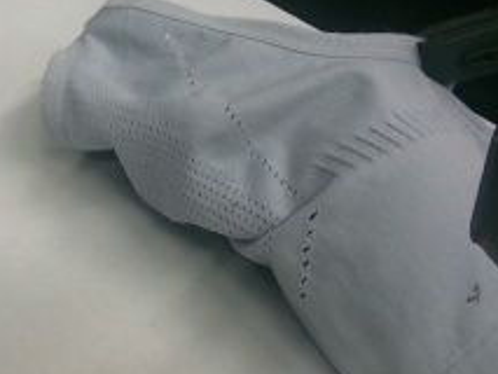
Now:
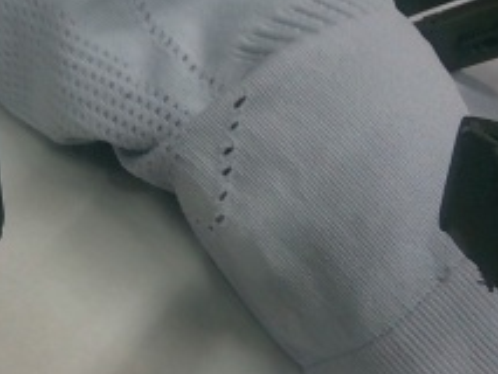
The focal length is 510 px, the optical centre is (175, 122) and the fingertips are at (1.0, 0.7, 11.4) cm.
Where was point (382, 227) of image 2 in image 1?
[418, 313]
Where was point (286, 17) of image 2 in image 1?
[348, 145]
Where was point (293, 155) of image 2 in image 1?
[352, 256]
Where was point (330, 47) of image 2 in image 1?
[380, 173]
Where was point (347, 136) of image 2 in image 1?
[391, 244]
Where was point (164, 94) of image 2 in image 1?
[262, 204]
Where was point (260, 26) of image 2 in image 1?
[330, 152]
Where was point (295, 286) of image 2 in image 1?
[360, 349]
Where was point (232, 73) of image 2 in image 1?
[309, 187]
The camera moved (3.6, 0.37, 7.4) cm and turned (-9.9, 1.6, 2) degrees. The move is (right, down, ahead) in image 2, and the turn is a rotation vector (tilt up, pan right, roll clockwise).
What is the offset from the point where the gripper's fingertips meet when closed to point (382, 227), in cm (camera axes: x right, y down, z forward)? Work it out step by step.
In image 1: (418, 313)
Lens distortion: too large to triangulate
Depth by eye ≈ 13.6 cm
Right of the camera = (x − centre x) × depth / focal length = (382 − 175) × 13.6 / 510 = 5.5 cm
Down from the camera = (y − centre y) × depth / focal length = (227 − 122) × 13.6 / 510 = 2.8 cm
Offset = (right, down, depth) − fingertips = (5.5, 2.8, 13.6) − (1.0, 0.7, 11.4) = (4.5, 2.1, 2.2) cm
Between the fingers? no
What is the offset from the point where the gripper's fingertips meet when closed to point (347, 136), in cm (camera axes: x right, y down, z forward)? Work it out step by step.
In image 1: (391, 244)
Lens distortion: small
Without the rotation = (391, 244) rotated by (9.9, -1.6, -2) degrees = (372, 146)
Parallax in x = 372 − 347 = 25 px
Pixels from centre = 372 − 175 = 197 px
Depth = (focal length × move right − pixels from centre × move ahead) / parallax = (510 × 3.6 − 197 × 7.4) / 25 = (1836 − 1457.8) / 25 = 378.2 / 25 = 15.1 cm
Right of the camera = (x − centre x) × depth / focal length = (347 − 175) × 15.1 / 510 = 5.1 cm
Down from the camera = (y − centre y) × depth / focal length = (136 − 122) × 15.1 / 510 = 0.4 cm
Offset = (right, down, depth) − fingertips = (5.1, 0.4, 15.1) − (1.0, 0.7, 11.4) = (4.1, -0.3, 3.7) cm
Between the fingers? no
